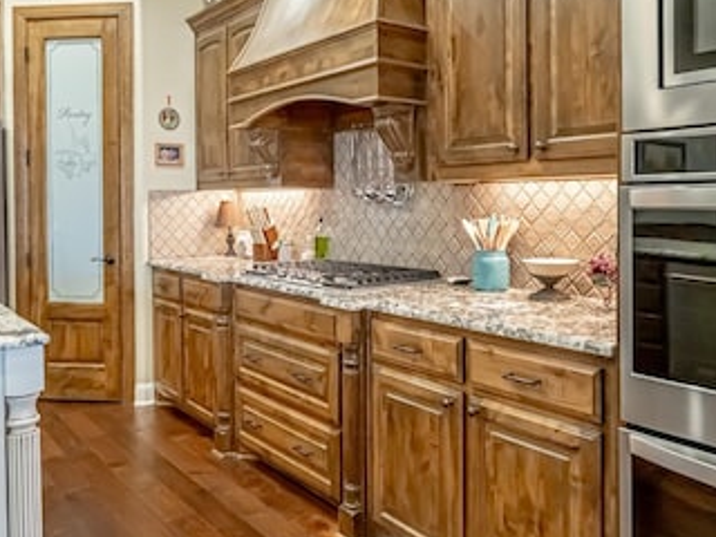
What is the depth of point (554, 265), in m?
2.498
